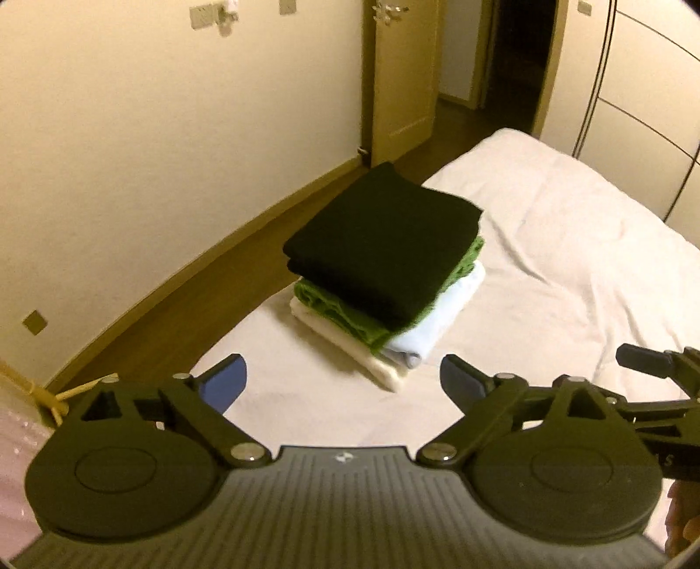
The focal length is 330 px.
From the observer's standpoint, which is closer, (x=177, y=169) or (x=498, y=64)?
(x=177, y=169)

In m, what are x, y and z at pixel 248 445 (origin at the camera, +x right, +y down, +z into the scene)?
(-0.021, 0.036, 0.061)

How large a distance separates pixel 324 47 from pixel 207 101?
0.67m

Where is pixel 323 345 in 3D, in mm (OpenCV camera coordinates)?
(-37, 108, 518)

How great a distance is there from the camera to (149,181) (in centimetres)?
103.2

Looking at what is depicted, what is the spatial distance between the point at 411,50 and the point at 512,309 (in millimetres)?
1728

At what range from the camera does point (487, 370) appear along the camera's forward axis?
1.691 ft

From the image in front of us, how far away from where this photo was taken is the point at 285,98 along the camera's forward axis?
133.2cm

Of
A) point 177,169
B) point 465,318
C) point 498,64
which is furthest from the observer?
point 498,64

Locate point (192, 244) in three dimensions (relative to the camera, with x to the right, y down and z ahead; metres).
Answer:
(-0.704, -0.160, 1.367)

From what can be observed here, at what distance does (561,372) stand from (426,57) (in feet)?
6.61

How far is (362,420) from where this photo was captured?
448 millimetres

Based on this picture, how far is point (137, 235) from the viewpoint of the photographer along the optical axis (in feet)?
3.59

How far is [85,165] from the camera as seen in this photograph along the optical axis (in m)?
0.78

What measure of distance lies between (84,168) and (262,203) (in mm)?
944

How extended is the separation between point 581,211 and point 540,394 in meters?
1.01

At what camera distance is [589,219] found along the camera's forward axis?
0.78m

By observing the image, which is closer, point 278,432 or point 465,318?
point 278,432

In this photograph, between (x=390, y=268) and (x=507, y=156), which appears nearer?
(x=390, y=268)

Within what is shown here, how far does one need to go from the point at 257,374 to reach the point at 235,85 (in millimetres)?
1163

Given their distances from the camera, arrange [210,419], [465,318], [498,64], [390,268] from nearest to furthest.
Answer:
1. [210,419]
2. [390,268]
3. [465,318]
4. [498,64]

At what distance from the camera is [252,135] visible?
1.31m

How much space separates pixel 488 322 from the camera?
1.905 feet
